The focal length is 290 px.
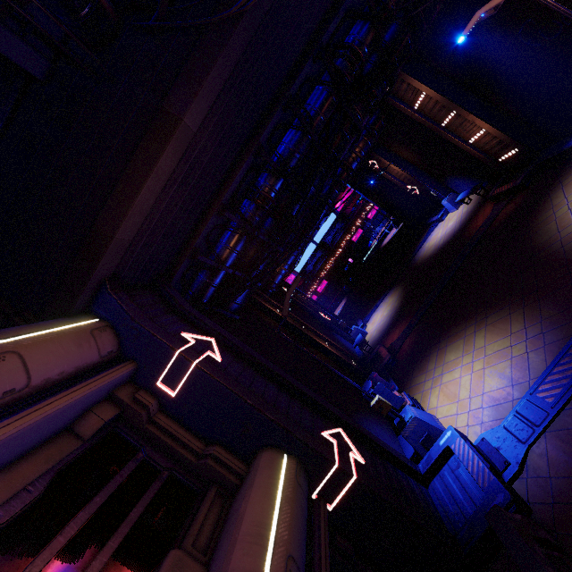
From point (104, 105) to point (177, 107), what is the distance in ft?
5.23

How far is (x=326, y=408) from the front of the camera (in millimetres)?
7688

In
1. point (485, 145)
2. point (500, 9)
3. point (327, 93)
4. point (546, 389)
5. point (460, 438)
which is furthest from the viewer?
point (485, 145)

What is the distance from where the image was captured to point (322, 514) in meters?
5.25

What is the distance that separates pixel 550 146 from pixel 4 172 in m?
17.9

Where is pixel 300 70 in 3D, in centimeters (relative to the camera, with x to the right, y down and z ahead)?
(40, -580, 769)

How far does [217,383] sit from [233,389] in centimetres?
34

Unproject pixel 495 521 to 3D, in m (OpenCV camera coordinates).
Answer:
(3.55, 3.99, 4.84)

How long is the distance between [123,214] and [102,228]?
505 millimetres

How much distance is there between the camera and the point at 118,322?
5.90 m

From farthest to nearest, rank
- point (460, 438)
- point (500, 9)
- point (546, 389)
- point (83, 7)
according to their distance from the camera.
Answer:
point (500, 9) → point (460, 438) → point (546, 389) → point (83, 7)

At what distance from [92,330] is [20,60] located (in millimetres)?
5035

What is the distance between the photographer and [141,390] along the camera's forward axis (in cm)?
573

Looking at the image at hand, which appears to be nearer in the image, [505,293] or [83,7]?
[83,7]

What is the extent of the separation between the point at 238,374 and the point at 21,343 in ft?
13.3

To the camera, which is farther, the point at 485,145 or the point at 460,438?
the point at 485,145

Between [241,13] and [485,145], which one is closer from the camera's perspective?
[241,13]

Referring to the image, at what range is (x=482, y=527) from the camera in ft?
17.8

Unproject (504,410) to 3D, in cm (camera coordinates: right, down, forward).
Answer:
(539, 308, 705)

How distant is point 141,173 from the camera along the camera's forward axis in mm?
5266

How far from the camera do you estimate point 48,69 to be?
559 centimetres

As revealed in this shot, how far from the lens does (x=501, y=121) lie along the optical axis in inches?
505

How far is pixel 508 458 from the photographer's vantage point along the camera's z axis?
6117 mm
